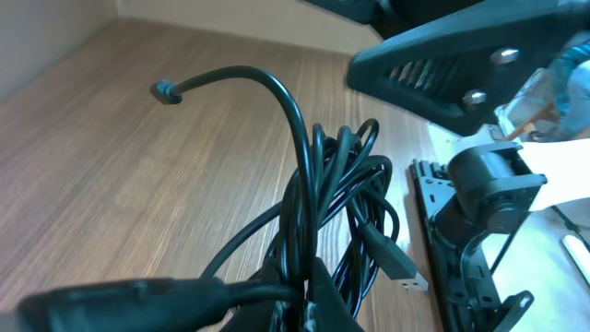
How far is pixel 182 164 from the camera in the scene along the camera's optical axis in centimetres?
47.9

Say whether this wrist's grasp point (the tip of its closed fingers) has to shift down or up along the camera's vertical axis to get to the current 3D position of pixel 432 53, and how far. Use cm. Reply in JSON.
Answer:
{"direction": "up", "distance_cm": 7.9}

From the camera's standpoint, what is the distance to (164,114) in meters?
0.55

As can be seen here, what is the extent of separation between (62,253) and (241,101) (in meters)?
0.39

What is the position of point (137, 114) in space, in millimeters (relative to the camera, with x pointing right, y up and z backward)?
(-291, 96, -547)

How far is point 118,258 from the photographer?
365 millimetres

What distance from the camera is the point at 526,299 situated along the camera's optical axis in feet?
1.12

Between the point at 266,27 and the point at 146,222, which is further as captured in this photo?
the point at 266,27

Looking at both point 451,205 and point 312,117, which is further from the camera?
point 312,117

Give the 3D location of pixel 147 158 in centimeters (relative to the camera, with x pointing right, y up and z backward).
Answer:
(-24.0, 1.4, -48.0)

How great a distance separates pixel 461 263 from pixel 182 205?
0.39 m

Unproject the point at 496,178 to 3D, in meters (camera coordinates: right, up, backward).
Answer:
(0.212, -0.012, -0.313)

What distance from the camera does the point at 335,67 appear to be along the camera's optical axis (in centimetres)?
75.3

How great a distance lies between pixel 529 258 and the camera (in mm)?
1333

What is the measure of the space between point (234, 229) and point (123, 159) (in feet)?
0.73

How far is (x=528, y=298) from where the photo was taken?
342mm

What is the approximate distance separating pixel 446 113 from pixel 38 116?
64.1 cm

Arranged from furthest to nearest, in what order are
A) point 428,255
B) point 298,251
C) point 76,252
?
point 428,255 → point 76,252 → point 298,251

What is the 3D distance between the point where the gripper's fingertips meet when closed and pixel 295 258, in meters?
0.007

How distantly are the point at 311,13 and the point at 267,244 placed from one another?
23.80 inches

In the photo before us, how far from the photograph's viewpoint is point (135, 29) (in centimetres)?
76.3

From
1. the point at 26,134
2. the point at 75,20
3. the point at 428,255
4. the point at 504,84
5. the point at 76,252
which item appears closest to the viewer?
the point at 504,84

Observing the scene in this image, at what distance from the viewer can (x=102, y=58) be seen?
0.66 meters

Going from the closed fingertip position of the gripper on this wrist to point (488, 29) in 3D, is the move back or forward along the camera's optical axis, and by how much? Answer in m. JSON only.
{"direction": "forward", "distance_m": 0.018}

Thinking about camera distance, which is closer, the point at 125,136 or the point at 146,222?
the point at 146,222

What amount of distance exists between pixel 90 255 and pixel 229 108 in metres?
0.34

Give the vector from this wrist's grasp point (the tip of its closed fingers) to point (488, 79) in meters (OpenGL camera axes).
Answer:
(0.087, 0.073, -0.037)
